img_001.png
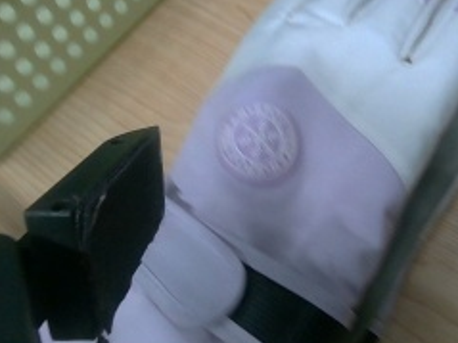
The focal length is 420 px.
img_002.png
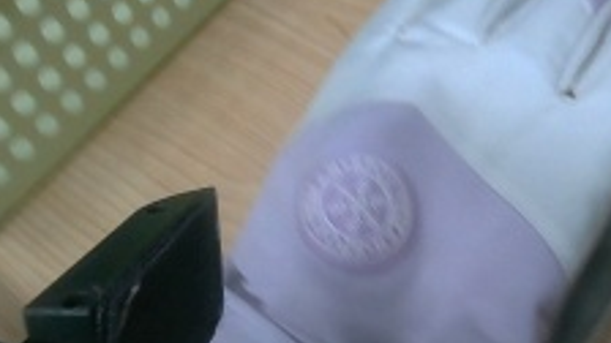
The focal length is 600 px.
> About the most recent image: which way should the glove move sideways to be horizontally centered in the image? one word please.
left
